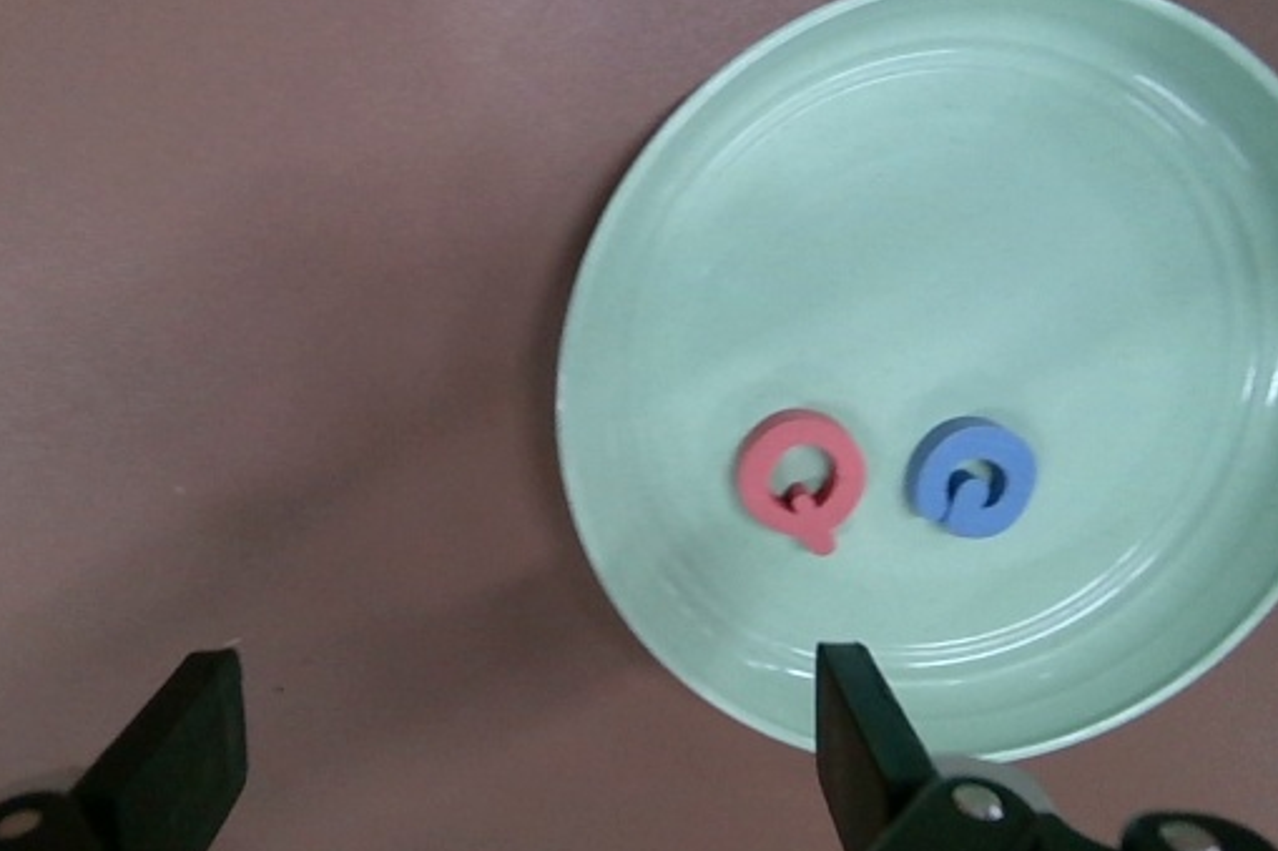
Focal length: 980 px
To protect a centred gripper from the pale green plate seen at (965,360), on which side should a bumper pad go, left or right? Right.
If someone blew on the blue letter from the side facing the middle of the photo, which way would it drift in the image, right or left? Right.
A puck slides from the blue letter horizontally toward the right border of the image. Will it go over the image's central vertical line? No.
